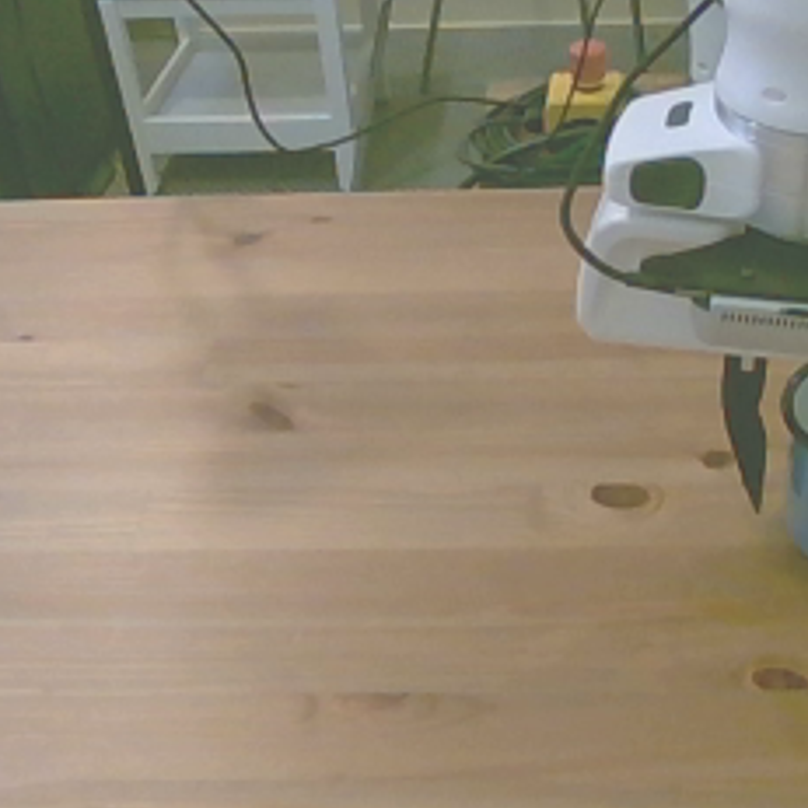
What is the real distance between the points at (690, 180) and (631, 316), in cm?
8.5
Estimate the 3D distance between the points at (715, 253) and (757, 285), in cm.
2.3
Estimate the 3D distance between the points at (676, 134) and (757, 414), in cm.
14.9
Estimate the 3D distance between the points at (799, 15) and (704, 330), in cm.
16.4
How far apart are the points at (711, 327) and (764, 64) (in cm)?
13.4
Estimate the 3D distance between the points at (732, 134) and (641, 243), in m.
0.074
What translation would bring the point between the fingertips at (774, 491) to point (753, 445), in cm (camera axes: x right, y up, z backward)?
-1.4, 2.6, 2.7
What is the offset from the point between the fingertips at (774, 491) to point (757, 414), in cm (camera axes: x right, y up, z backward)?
-1.4, 4.1, 3.7
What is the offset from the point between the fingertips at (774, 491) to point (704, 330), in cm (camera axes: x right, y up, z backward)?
-4.2, 8.1, 6.6
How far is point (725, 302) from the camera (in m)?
0.600
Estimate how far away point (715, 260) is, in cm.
59.3
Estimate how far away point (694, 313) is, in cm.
60.6
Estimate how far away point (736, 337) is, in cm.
60.9
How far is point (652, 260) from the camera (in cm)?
59.9
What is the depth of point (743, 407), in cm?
63.8
